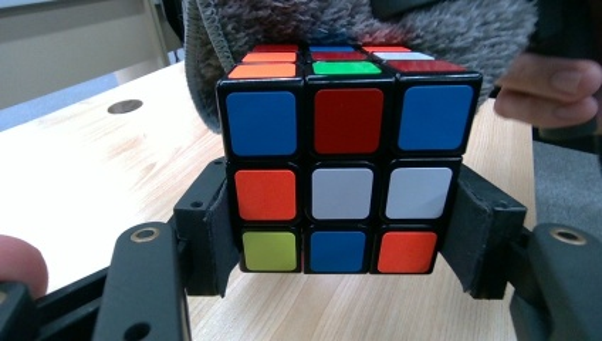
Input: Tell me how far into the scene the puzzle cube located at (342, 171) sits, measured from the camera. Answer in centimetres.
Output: 7.9 cm
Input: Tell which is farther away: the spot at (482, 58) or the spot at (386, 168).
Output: the spot at (482, 58)
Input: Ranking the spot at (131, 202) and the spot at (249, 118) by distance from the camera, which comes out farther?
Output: the spot at (131, 202)
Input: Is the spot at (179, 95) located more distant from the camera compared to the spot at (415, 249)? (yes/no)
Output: yes
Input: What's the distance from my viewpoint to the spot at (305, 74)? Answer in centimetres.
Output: 7.1 cm
